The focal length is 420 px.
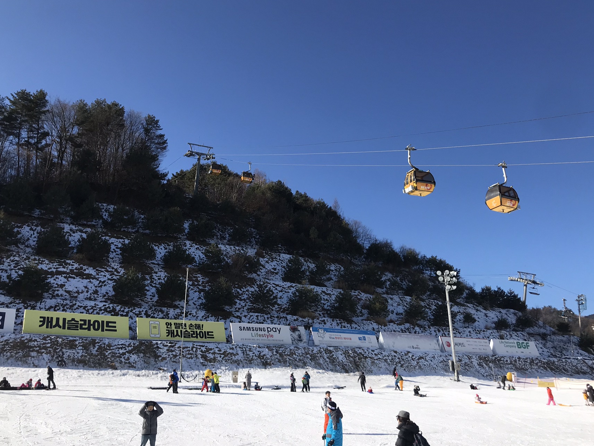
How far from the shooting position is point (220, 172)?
42.4m

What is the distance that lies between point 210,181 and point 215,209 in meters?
10.2

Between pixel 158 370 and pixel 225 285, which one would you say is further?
pixel 225 285

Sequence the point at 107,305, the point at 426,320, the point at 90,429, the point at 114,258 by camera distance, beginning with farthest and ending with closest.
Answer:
1. the point at 426,320
2. the point at 114,258
3. the point at 107,305
4. the point at 90,429

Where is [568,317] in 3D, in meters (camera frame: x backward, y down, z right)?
(-65.26, 14.80, 42.35)

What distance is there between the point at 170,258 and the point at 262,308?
402 inches

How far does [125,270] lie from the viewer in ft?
121

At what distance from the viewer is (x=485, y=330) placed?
48640 millimetres

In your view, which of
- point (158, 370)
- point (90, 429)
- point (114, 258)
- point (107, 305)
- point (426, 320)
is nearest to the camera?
point (90, 429)

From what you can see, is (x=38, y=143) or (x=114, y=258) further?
(x=38, y=143)

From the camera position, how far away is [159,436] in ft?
35.4

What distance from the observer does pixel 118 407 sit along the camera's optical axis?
14830 mm

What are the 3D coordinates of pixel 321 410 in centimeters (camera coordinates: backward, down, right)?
(-1644, 741, 98)

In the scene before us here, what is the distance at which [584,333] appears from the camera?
49727mm

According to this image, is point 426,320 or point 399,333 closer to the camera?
point 399,333

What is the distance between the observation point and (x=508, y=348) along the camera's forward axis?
40.9 meters

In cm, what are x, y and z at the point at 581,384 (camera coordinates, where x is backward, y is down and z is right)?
(-3156, 1214, 2150)

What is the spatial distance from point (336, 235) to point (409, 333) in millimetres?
19767

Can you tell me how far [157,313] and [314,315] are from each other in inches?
583

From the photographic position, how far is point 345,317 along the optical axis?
139 feet

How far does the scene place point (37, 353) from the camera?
82.4 feet

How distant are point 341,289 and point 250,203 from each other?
2063 centimetres

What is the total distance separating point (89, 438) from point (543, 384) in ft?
105
